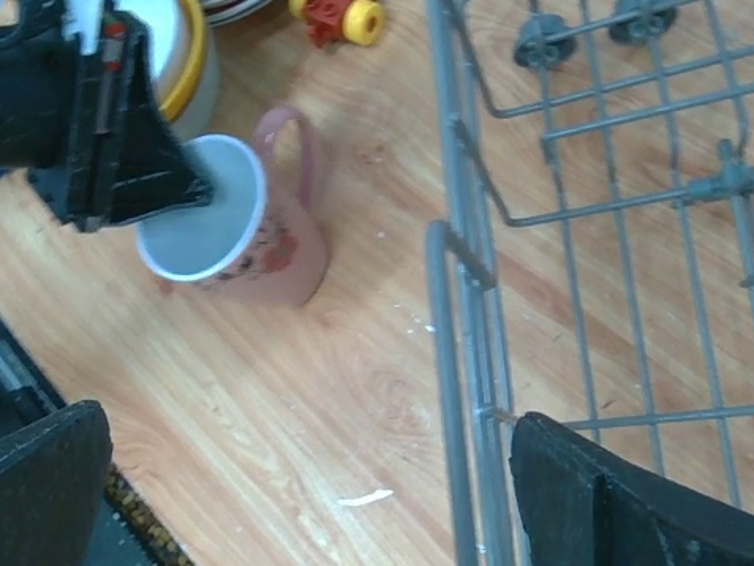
Operator: Suppose the picture is shown in a mirror. Does the pink mug seen at (241, 247) then appear on the left?
Robot: No
Operator: Trimming one side off the image so that the pink mug seen at (241, 247) is cut out, which side goes, the right or left?
Robot: Left
Operator: In a top-to-bottom list of what's in the photo, would the pink mug seen at (241, 247) be placed ahead of the handle seen at (283, 113)?
Robot: No
